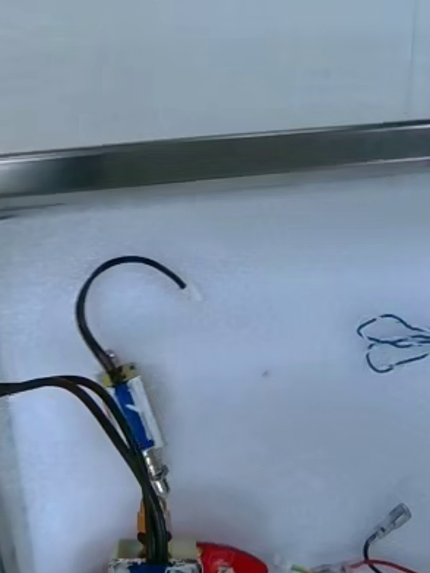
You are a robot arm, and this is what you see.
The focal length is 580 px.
Question: What is the true 3D distance from the surface at (224, 443) to the surface at (335, 195), in centimetres? A rough figure will do.
Answer: 10

Question: How much distance separates the camera from the surface at (224, 443), in centimetres? A rough figure will do.
Answer: 22

Question: How far back from the lens is the surface at (427, 379), in centimetres? A rough figure will do.
Answer: 24

Question: Which is more close to camera, the surface at (364, 233) or the surface at (429, 564)?
Answer: surface at (364, 233)

Question: Find the distance between the surface at (195, 316) and the camera. (in centimetres) A rough figure will do.
Answer: 21

Question: I'd like the distance from the camera to the surface at (98, 262). (in centimetres) A rough figure will do.
Answer: 19

